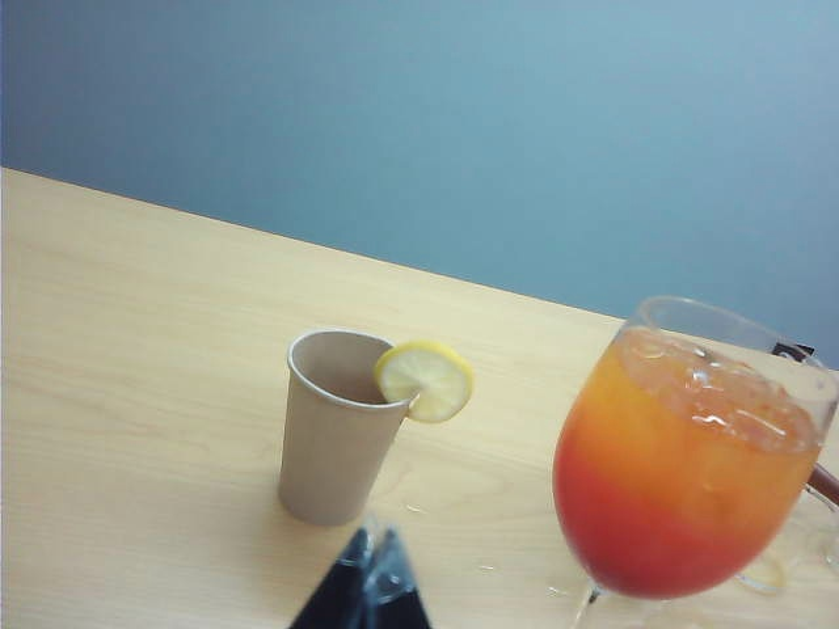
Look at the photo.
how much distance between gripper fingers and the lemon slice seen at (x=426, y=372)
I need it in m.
Around 0.218 m
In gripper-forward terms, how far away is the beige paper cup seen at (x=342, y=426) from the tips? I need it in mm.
Around 169 mm
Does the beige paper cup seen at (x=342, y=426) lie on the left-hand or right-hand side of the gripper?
Left
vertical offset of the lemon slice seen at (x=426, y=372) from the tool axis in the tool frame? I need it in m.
0.098 m down
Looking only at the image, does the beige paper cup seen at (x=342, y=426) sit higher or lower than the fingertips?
Higher
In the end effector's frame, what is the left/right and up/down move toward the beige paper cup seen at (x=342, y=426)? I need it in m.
0.037 m left, then 0.114 m down
